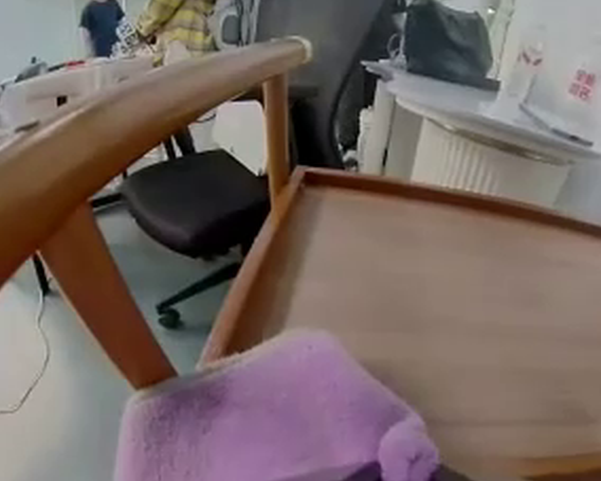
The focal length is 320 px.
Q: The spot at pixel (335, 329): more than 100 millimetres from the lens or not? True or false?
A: True.
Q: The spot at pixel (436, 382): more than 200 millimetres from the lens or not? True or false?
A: False.
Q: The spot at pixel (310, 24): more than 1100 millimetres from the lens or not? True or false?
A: False.
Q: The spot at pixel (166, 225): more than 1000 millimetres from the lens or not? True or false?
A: False.
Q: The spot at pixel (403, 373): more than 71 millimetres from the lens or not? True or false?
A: True.
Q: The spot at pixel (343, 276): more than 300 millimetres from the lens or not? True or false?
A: False.
